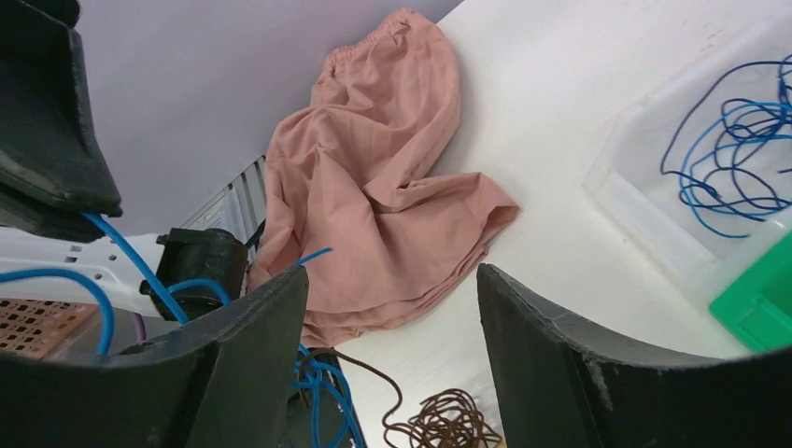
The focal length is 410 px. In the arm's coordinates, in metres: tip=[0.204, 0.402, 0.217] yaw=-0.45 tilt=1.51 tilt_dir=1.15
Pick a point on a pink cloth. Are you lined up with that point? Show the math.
Pink cloth: at (408, 224)
Spot straight below the gripper: (528, 388)
Gap right in the image ≈ -0.086 m
Gap up in the image ≈ 0.166 m
Image right, in the arm's axes = (cos(yaw), sin(yaw)) = (cos(-0.45), sin(-0.45)) = (0.900, -0.435)
Image up, in the arm's axes = (-sin(yaw), cos(yaw)) = (0.435, 0.900)
Move = gap right × image right + gap up × image up = -0.086 × (0.900, -0.435) + 0.166 × (0.435, 0.900) = (-0.005, 0.187) m
Target = tip + move = (0.204, 0.402) + (-0.005, 0.187) = (0.199, 0.589) m
Distance to move = √((-0.005)² + 0.187²) = 0.187 m
Lined up (within 0.02 m)? 0.187 ≥ 0.02, so no
